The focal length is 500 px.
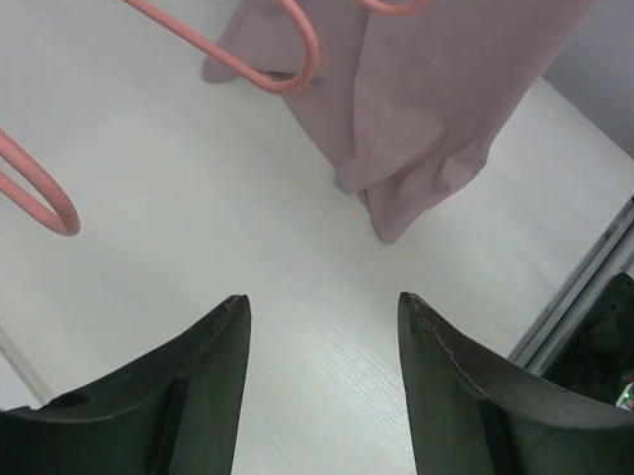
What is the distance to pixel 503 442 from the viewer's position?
0.199 feet

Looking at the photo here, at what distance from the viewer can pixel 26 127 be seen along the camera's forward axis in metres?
0.49

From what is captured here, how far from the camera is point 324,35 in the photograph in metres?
0.53

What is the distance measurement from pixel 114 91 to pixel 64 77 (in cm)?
5.2

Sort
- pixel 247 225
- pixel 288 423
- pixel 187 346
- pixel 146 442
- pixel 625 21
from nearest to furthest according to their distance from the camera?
pixel 146 442 < pixel 187 346 < pixel 288 423 < pixel 247 225 < pixel 625 21

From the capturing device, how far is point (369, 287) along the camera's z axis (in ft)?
1.64

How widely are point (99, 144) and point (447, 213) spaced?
0.37m

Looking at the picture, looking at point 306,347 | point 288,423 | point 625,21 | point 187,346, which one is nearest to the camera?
point 187,346

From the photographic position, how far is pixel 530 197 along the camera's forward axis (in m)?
0.59

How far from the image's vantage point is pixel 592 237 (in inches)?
23.03

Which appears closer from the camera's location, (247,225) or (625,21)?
(247,225)

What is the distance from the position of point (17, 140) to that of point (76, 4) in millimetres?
182

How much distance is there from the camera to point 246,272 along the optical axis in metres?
0.48

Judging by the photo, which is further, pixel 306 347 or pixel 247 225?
pixel 247 225

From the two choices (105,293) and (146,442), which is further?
(105,293)

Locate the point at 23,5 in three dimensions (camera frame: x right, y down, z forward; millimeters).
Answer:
(-317, -251, 538)

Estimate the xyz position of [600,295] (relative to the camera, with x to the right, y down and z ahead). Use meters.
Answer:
(0.314, 0.064, 0.550)

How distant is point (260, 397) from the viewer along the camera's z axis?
43.9 cm

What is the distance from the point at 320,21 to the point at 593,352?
1.451ft

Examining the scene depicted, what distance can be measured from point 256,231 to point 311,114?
0.513 feet

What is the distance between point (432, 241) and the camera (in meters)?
0.54

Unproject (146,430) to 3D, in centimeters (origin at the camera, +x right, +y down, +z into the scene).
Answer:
(-2.2, 2.6, 6.6)

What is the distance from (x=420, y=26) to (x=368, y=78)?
0.253 feet
